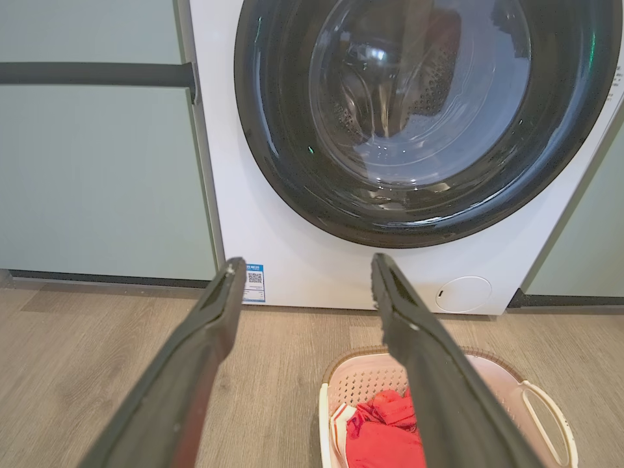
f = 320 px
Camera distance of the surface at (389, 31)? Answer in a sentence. Relative to the camera, the surface at (389, 31) sits at a depth of 0.398 meters.
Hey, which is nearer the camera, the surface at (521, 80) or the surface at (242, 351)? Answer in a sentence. Between the surface at (521, 80) and the surface at (242, 351), the one that comes first in depth is the surface at (521, 80).
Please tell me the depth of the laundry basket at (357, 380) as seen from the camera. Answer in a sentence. The camera is separated from the laundry basket at (357, 380) by 0.503 meters.
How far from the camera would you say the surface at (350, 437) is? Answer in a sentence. As far as I can tell, the surface at (350, 437) is 0.453 meters from the camera.
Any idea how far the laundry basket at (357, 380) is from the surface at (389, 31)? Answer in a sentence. As the crow flies, the laundry basket at (357, 380) to the surface at (389, 31) is 0.504 meters.
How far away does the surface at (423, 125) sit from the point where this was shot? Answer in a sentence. The z-distance from the camera to the surface at (423, 125) is 0.472 meters.
